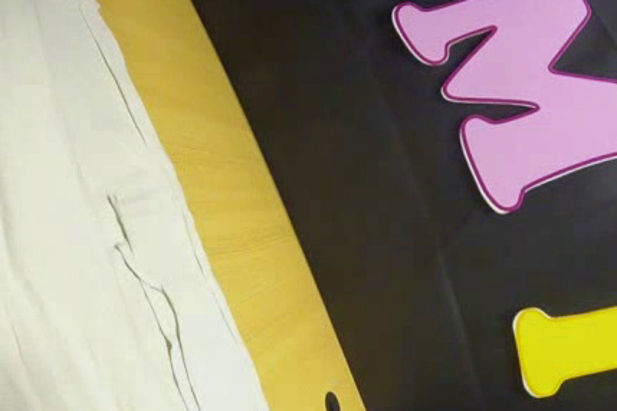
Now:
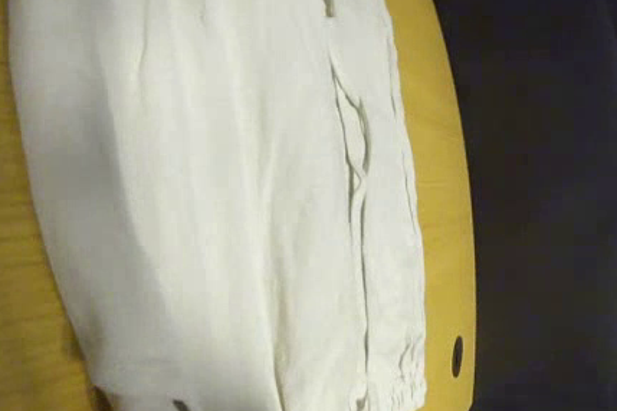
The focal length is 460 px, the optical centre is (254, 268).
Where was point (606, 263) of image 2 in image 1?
[431, 300]
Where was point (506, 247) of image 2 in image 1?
[349, 308]
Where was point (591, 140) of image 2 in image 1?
[389, 206]
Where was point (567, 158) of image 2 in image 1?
[373, 227]
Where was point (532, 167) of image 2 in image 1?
[348, 241]
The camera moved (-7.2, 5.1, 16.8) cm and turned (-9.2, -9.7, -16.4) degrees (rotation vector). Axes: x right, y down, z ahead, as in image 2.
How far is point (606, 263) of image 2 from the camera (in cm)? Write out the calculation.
Same point in image 1: (431, 300)
Lens distortion: too large to triangulate
Depth: about 45.6 cm
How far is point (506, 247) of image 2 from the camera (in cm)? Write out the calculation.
Same point in image 1: (349, 308)
Lens distortion: too large to triangulate
Depth: about 56.3 cm
